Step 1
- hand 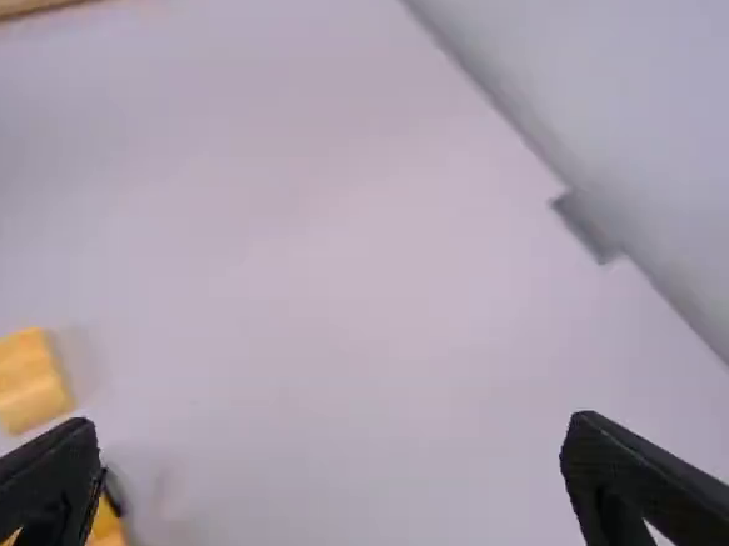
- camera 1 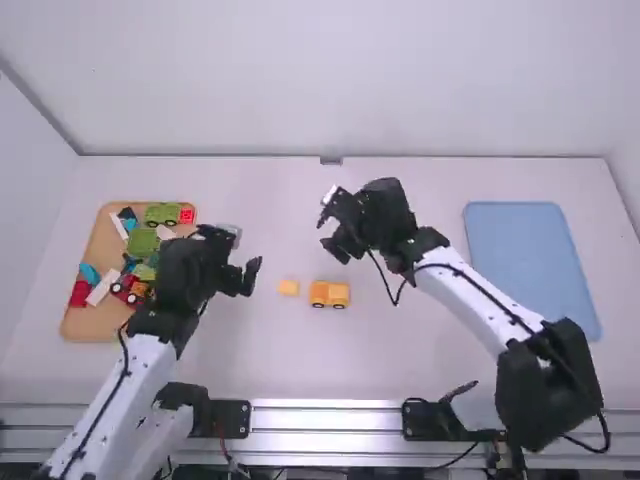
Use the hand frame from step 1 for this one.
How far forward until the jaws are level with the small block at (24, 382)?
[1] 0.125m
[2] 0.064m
1
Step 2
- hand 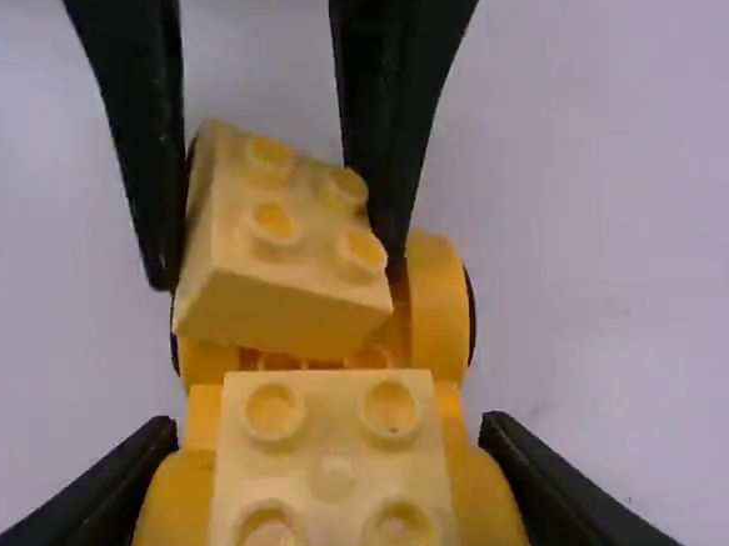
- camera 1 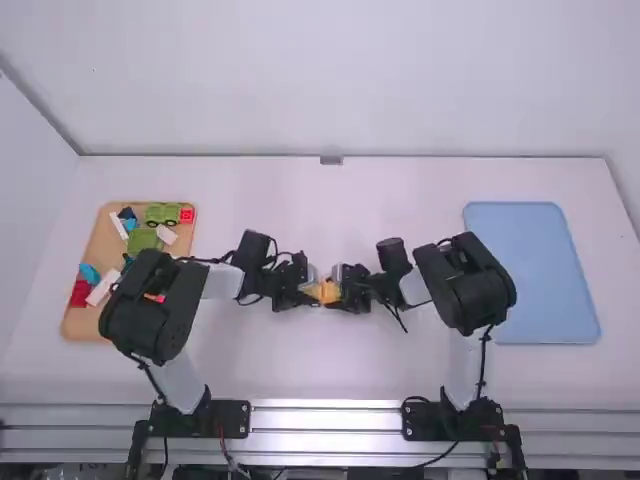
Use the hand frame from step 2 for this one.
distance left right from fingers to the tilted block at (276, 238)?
left: 0.009m
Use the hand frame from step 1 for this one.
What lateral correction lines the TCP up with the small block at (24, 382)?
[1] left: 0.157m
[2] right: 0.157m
1
